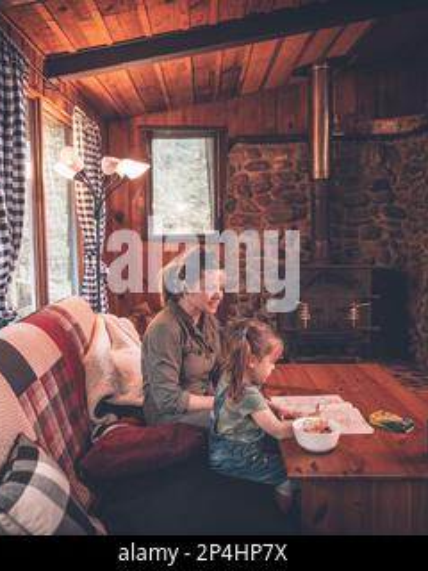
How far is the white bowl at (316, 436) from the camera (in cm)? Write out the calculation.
Opposite edges: (293, 435), (340, 435)
Real size ≈ 13.3 cm
Apparent size = 340 - 293 = 47 px
Focal length ≈ 600 px
Depth = focal length × real size / apparent size = 600 × 13.3 / 47 = 169.8 cm
